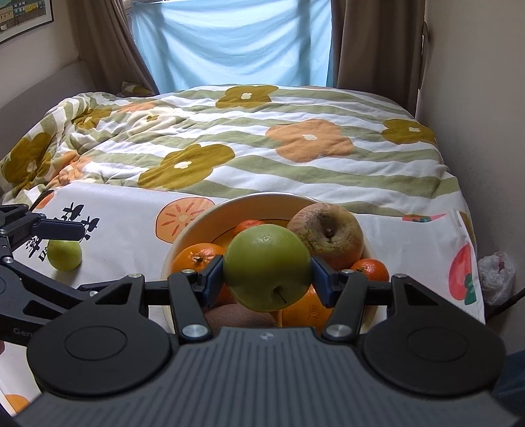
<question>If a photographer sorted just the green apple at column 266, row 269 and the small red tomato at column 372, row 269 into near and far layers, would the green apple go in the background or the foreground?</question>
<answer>The foreground</answer>
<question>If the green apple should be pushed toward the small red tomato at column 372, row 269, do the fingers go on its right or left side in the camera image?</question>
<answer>Left</answer>
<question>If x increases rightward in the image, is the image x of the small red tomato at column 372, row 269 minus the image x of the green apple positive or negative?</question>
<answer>Positive</answer>
